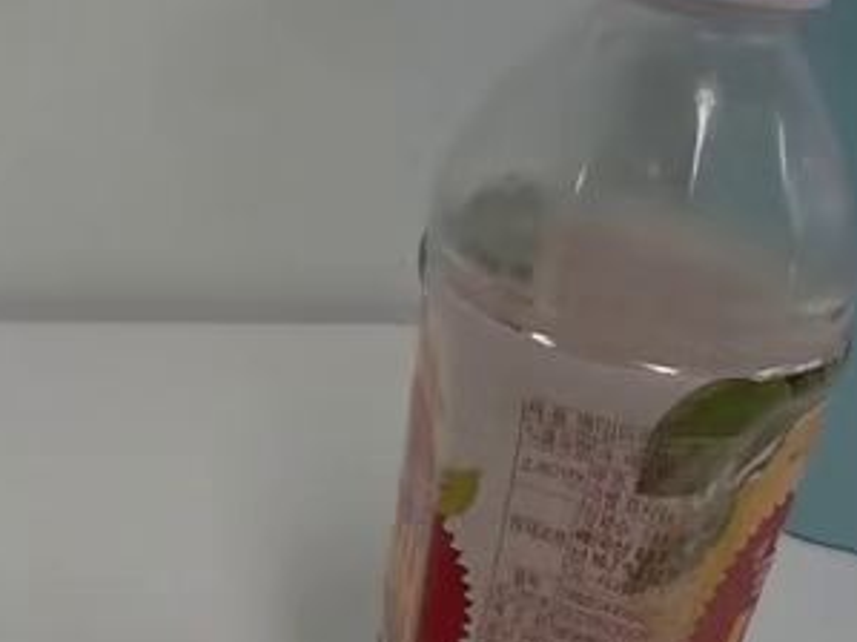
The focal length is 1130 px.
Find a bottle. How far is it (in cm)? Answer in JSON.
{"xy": [609, 465], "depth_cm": 15.8}
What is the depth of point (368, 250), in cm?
42.6
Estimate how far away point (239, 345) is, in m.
0.41
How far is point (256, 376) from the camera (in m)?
0.39
